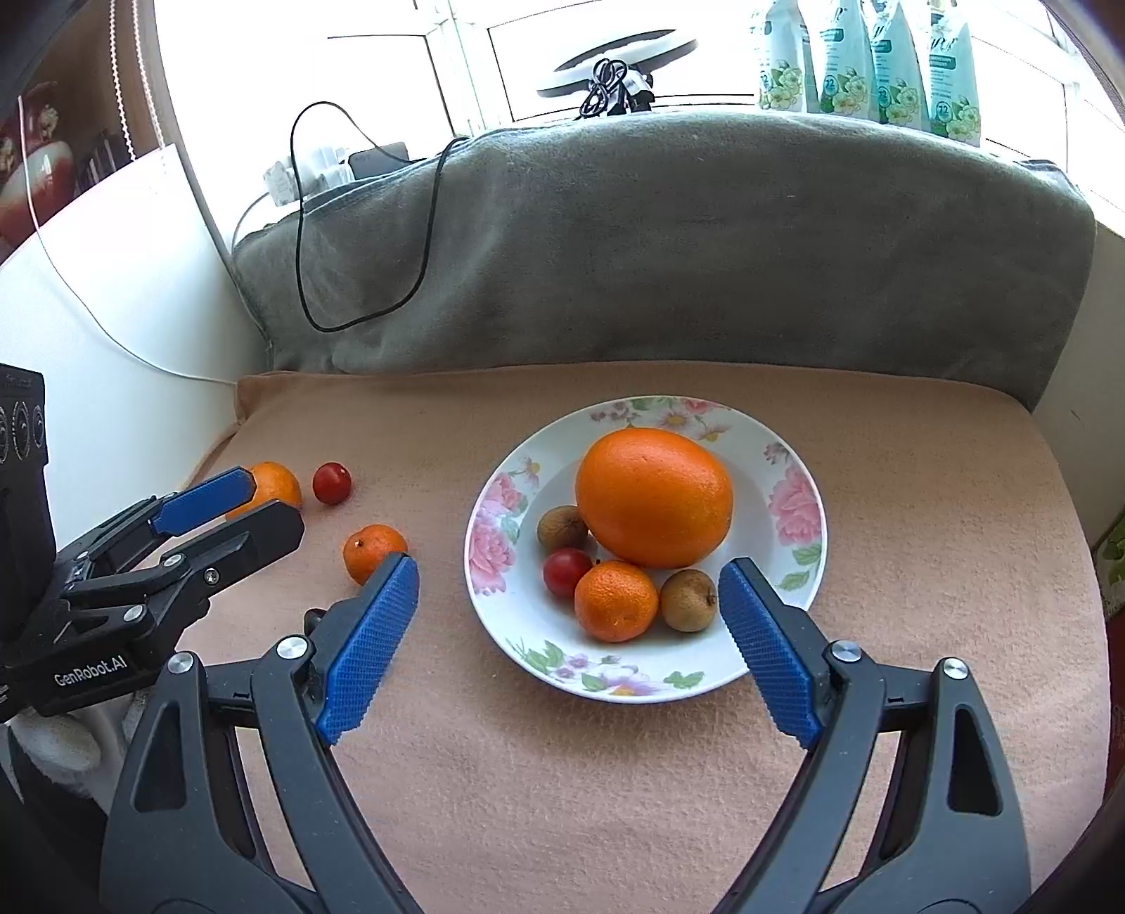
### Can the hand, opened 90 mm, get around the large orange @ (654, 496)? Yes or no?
Yes.

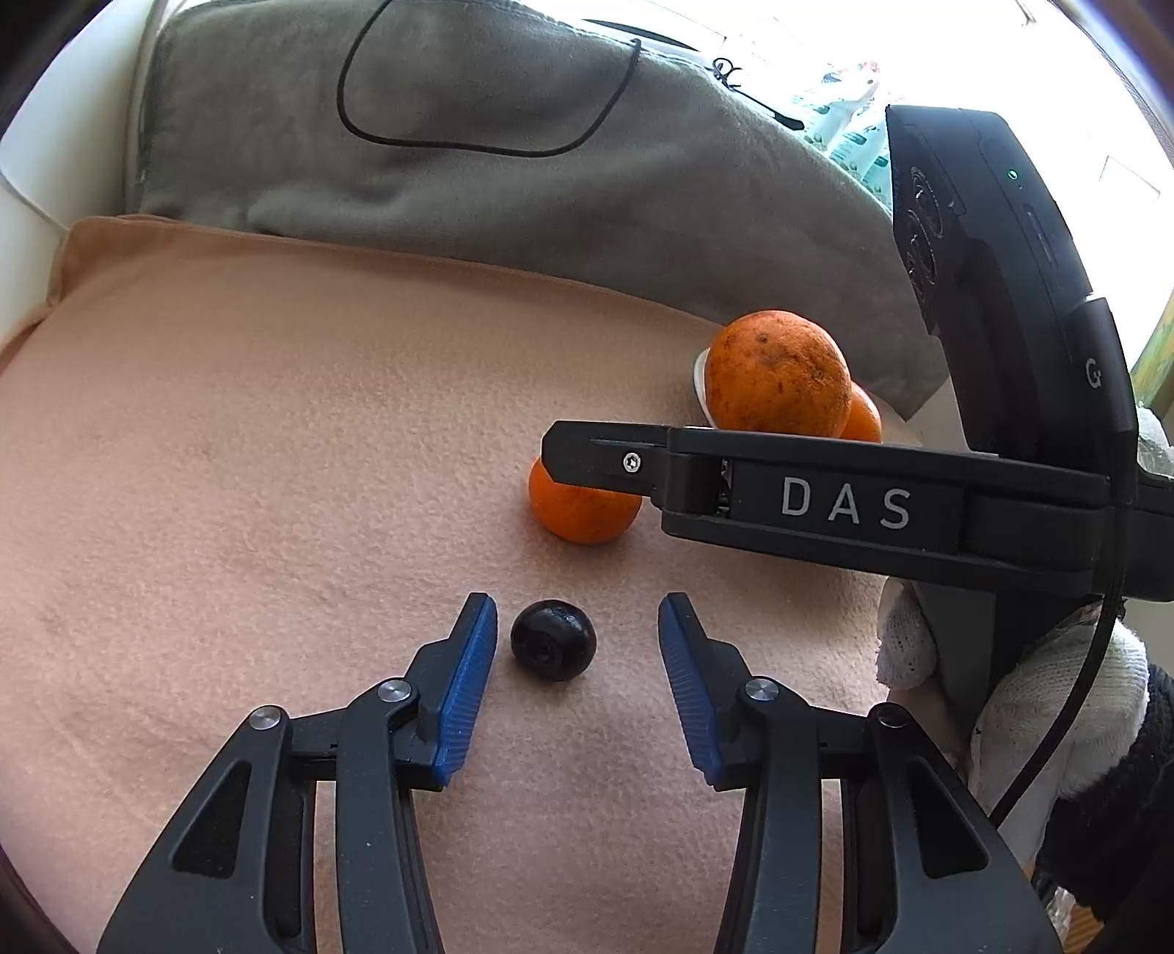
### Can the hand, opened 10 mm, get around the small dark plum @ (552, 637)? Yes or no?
No.

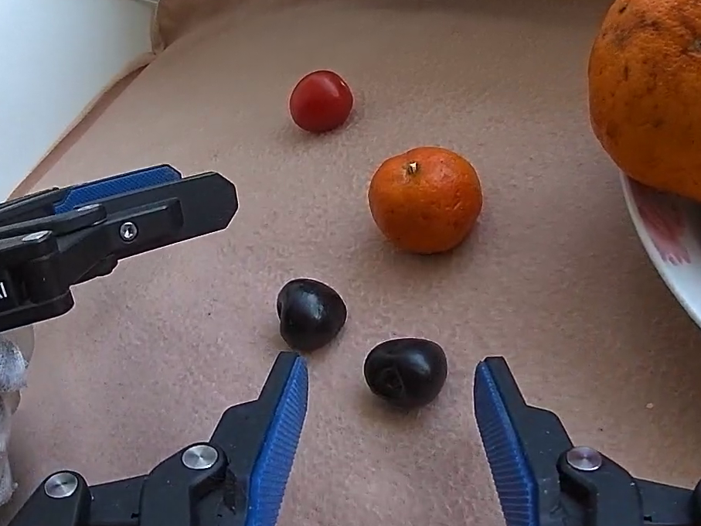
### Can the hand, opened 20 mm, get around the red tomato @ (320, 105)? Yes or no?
No.

